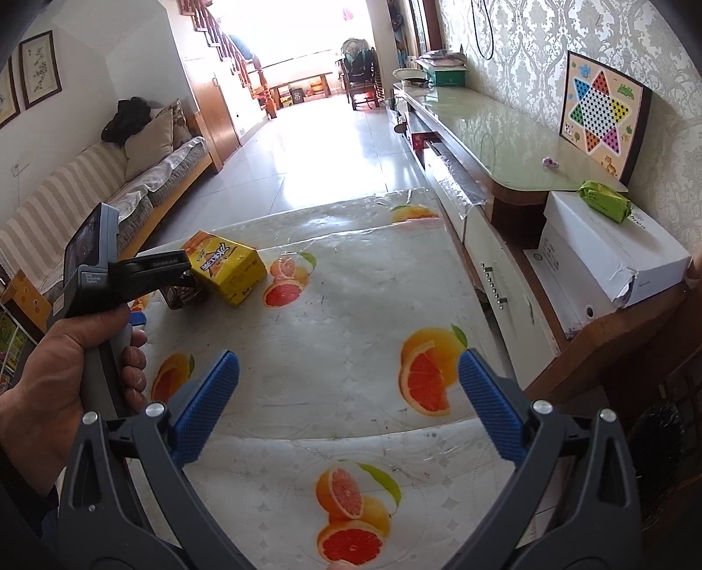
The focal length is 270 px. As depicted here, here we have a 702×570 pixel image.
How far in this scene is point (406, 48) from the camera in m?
2.027

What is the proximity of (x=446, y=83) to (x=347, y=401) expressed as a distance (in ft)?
5.378

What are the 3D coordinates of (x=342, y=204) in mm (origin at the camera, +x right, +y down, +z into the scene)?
(-10, -95, 356)

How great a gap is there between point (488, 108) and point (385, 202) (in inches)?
34.45

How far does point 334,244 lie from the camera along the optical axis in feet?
0.981

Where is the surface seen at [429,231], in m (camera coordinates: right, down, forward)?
(0.087, -0.047, 0.283)

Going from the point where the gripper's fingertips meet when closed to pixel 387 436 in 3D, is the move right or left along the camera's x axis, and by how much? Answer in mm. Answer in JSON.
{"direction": "right", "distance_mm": 24}

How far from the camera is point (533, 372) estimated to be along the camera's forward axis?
371mm

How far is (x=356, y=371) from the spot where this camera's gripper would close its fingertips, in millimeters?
72

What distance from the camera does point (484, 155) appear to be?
49.8 centimetres

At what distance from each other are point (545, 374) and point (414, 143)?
99.0 centimetres

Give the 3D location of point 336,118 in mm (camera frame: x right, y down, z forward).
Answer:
(-133, -1602, 2436)

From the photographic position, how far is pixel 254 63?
104.84 inches

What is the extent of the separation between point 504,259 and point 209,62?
2887 mm

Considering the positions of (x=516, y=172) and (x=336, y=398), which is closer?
(x=336, y=398)

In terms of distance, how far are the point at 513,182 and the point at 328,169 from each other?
126.0 centimetres

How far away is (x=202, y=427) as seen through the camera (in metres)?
0.070

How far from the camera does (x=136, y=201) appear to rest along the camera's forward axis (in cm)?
106.6

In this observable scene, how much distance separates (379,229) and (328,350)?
0.153 metres

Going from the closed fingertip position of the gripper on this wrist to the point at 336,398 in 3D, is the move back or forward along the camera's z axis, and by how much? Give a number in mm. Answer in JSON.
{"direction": "forward", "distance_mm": 51}

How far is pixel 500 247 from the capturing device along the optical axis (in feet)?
1.618

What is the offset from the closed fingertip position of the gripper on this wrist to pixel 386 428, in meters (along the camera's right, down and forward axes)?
(0.023, 0.065, 0.028)

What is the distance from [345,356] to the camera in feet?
0.664

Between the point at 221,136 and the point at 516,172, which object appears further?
the point at 221,136

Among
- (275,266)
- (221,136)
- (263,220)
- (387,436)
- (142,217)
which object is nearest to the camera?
(387,436)

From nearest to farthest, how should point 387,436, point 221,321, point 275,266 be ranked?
1. point 387,436
2. point 221,321
3. point 275,266

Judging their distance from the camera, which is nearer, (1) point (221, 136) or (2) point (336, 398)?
(2) point (336, 398)
